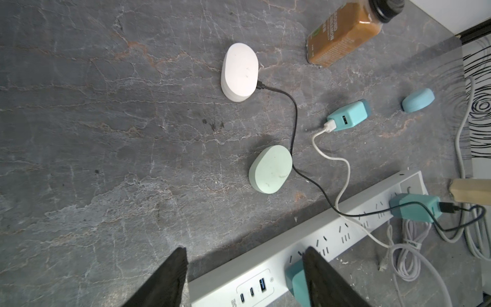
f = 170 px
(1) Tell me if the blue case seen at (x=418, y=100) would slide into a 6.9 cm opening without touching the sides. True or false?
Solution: True
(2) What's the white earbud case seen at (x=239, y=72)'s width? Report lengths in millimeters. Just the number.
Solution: 42
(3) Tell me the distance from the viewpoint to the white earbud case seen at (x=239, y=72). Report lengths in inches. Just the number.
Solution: 8
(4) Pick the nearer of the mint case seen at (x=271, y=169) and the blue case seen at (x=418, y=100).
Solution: mint case
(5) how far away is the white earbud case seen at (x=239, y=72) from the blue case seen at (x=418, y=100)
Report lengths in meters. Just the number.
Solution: 0.38
